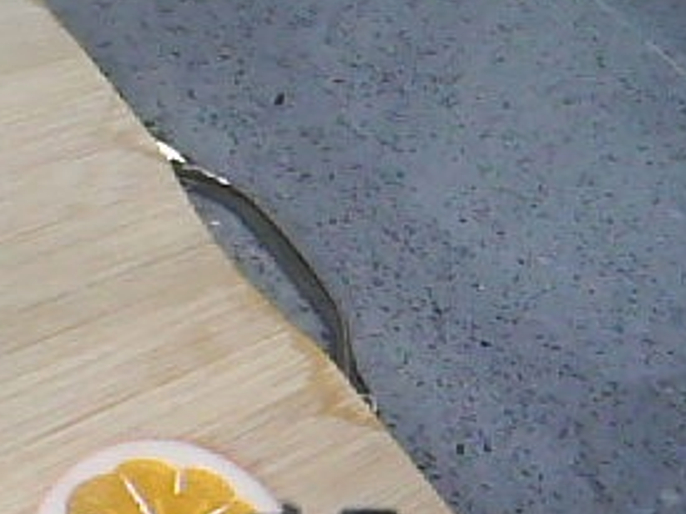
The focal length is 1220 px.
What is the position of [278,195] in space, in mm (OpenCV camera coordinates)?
(-20, -19, 372)

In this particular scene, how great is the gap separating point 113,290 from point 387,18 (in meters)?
0.18

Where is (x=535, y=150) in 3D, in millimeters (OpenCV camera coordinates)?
(65, -36, 416)

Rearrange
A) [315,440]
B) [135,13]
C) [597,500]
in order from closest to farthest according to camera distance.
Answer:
[315,440] < [597,500] < [135,13]

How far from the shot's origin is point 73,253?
0.32 meters

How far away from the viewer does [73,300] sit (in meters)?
0.31

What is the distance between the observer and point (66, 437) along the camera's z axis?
11.04 inches

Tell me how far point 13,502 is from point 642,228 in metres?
0.23

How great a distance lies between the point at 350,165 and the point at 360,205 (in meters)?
0.02

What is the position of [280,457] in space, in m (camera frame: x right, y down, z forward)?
(-0.015, 0.048, 0.291)

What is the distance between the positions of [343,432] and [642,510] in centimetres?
8.8

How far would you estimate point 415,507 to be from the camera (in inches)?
11.43

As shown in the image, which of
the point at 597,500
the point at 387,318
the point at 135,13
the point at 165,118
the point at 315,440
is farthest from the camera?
the point at 135,13

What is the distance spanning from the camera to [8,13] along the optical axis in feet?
1.22

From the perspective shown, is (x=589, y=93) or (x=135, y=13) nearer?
(x=135, y=13)

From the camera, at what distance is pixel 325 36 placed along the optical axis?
1.413ft

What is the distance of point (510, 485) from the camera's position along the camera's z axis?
1.055ft

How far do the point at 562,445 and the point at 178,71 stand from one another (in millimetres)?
172

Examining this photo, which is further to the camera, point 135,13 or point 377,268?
point 135,13

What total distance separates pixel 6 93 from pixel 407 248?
12.6 centimetres

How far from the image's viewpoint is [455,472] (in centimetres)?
32.0

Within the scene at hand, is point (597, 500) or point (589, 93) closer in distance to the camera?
point (597, 500)

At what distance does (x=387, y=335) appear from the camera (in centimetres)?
34.6
